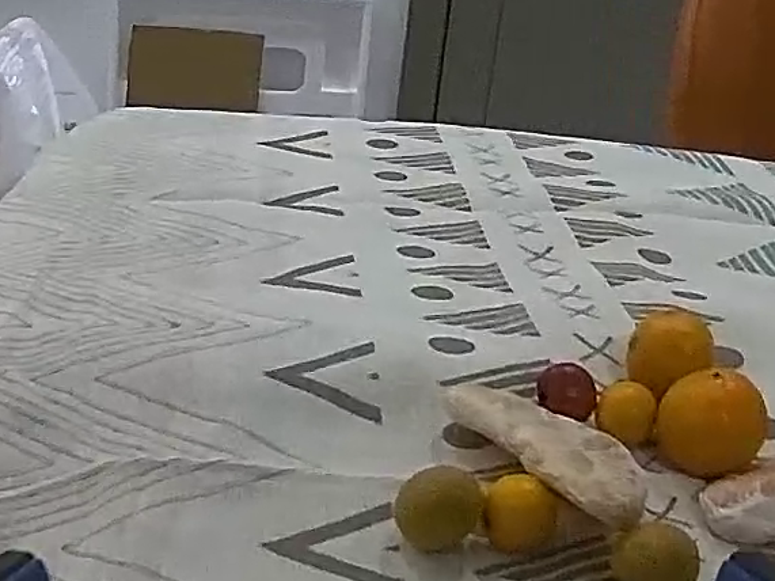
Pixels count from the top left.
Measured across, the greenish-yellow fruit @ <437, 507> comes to 1.1in.
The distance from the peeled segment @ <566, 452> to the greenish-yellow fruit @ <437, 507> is 1.9in.
